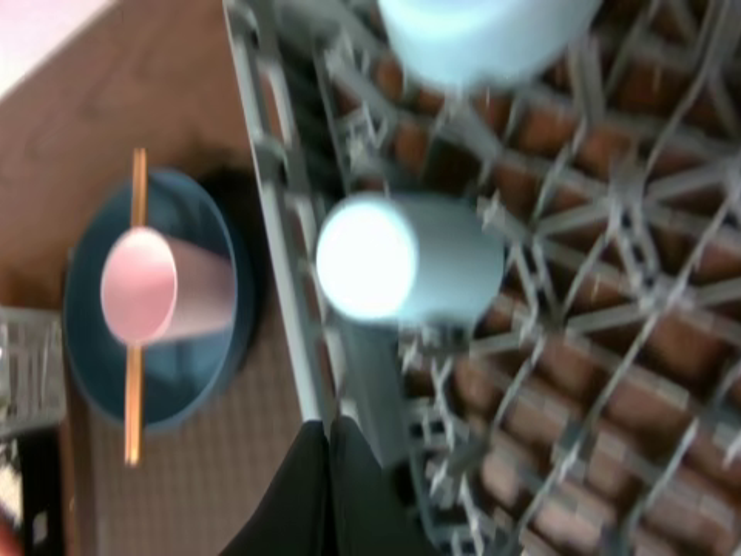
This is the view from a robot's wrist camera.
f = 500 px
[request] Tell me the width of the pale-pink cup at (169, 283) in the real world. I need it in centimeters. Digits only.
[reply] 9.2
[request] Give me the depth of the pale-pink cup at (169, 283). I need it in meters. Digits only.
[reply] 0.334
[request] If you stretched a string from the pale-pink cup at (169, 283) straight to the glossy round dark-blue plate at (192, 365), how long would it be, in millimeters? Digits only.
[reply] 107
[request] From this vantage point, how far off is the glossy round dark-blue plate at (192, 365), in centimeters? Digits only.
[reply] 41.6
